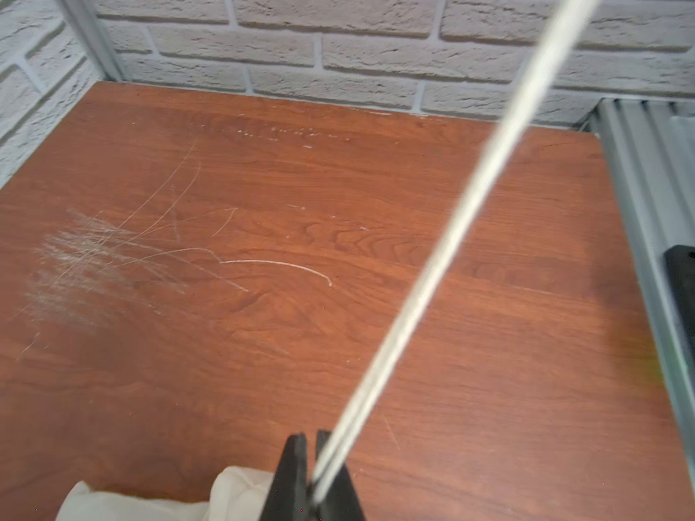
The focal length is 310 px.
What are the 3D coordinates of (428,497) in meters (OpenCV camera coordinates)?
(0.054, 0.154, 0.217)

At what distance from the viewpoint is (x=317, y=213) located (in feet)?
1.09

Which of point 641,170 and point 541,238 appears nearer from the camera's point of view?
point 541,238

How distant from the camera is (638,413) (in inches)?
10.07

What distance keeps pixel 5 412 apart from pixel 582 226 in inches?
21.60

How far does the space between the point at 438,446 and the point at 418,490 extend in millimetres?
32

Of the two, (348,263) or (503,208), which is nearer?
(348,263)

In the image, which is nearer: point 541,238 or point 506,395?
point 506,395

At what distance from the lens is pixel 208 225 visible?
1.039ft

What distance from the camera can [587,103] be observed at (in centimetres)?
44.4

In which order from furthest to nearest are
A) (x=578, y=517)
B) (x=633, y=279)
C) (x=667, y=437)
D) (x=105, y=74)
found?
(x=105, y=74)
(x=633, y=279)
(x=667, y=437)
(x=578, y=517)

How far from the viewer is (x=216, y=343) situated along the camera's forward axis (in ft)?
0.85

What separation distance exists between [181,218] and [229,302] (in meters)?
0.12

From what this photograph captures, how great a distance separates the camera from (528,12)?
37.7 centimetres

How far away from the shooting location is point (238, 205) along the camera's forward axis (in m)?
0.33

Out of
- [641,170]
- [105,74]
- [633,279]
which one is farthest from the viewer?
[105,74]

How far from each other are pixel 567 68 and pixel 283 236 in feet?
1.31

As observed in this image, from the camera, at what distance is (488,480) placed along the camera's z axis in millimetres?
226

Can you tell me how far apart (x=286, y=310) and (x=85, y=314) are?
0.19m

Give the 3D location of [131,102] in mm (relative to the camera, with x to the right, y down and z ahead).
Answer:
(-309, -211, 411)

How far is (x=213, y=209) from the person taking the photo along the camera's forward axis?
1.073ft

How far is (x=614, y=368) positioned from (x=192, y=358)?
1.136ft

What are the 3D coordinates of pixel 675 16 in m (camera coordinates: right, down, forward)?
(0.335, -0.237, 0.367)
